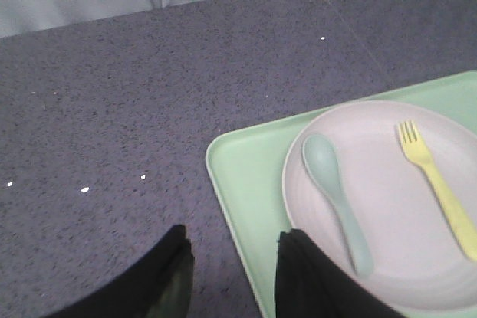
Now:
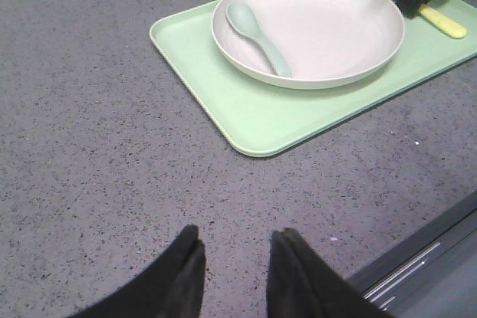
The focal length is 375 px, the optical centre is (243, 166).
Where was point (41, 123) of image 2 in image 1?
[59, 274]
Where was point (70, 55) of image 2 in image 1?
[108, 162]
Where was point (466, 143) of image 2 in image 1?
out of view
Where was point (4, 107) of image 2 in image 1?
[21, 235]
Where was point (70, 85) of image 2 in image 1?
[102, 214]
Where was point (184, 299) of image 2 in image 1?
on the gripper
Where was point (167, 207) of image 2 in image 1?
out of view
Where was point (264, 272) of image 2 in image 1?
out of view
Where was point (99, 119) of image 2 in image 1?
hidden
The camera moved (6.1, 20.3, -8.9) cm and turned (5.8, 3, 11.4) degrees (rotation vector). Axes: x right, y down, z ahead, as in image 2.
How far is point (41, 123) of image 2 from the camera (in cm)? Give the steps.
Same point in image 1: (59, 274)
Lens distortion: small
With the camera's turn undone = (59, 274) rotated by (-5.8, -3, -11.4) degrees = (57, 359)
Shift in y = 359 - 123 = 236 px
Pixels from centre = 359 - 166 = 193 px
Depth = (focal length * move down - pixels from centre * move ahead) / shift = (375 * 20.3 - 193 * (-8.9)) / 236 = (7612.5 - (-1717.7)) / 236 = 9330.2 / 236 = 39.5 cm
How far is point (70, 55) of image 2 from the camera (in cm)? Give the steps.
Same point in image 1: (108, 162)
Lens distortion: small
With the camera's turn undone = (108, 162) rotated by (-5.8, -3, -11.4) degrees = (90, 230)
Shift in y = 230 - 55 = 175 px
Pixels from centre = 230 - 166 = 64 px
Depth = (focal length * move down - pixels from centre * move ahead) / shift = (375 * 20.3 - 64 * (-8.9)) / 175 = (7612.5 - (-569.6)) / 175 = 8182.1 / 175 = 46.8 cm
